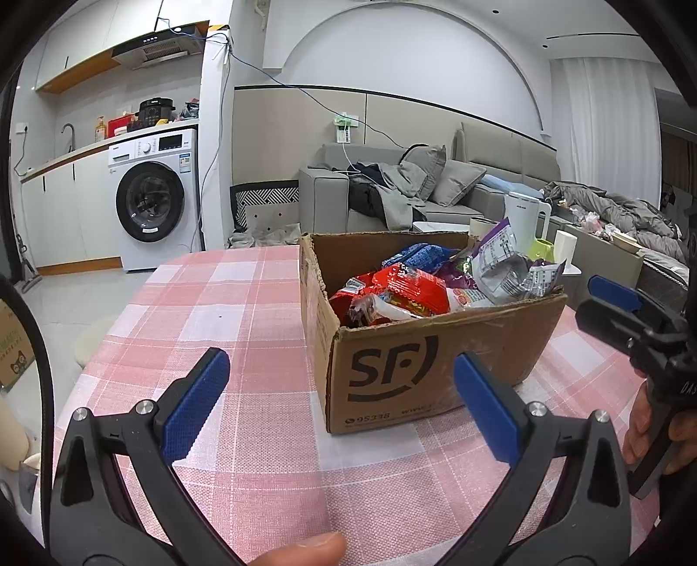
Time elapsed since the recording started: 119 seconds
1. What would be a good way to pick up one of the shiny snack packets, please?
Grip it gently by a sealed edge so that the packet isn't crushed or torn.
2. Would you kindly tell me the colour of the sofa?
The sofa is grey.
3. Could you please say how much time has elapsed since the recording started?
119 seconds
4. Tell me the distance from the viewpoint to point x=252, y=144.
2.481 m
5. Report the point-to-point distance between the spot seen at x=244, y=330 and the cardboard box seen at x=431, y=370.
0.274 m
6. What depth would a depth sensor at the camera report for point x=337, y=406?
0.198 m
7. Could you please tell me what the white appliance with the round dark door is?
It is a front-loading washing machine.
8. How far away does the cardboard box seen at x=431, y=370 sit from the point where this was shot?
0.199 m
